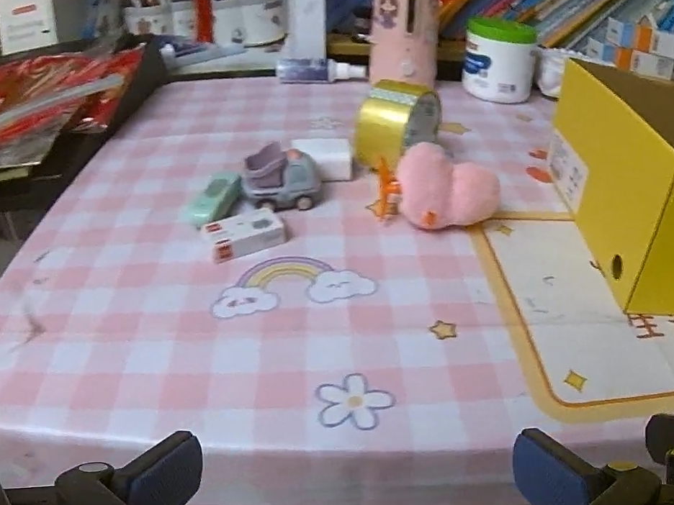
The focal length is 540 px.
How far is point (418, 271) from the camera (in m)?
0.366
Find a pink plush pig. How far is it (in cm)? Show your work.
Pixel: (443, 195)
Endpoints: (445, 152), (451, 224)
Size in pixels = sqrt((451 - 445)^2 + (224 - 152)^2) = 72 px
True size: about 5.3 cm
Distance = focal length * true size / size in pixels = 540 * 5.3 / 72 = 39.8 cm
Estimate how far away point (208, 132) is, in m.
0.545
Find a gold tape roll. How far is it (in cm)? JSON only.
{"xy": [399, 117], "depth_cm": 41.4}
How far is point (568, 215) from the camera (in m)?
0.434
